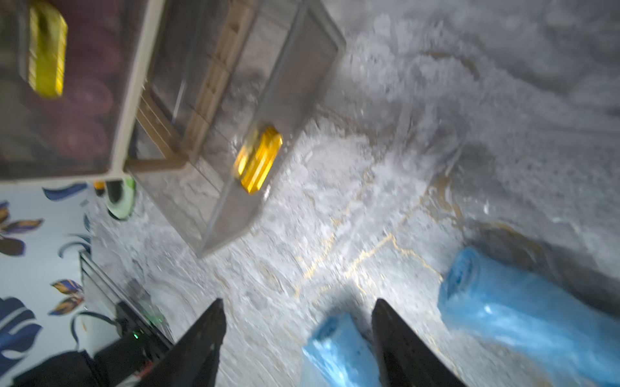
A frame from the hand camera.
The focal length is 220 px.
Input: Looking at this frame, how far are the fingertips from the blue roll at 498,301? Measure in inches. Digits only.
Output: 4.1
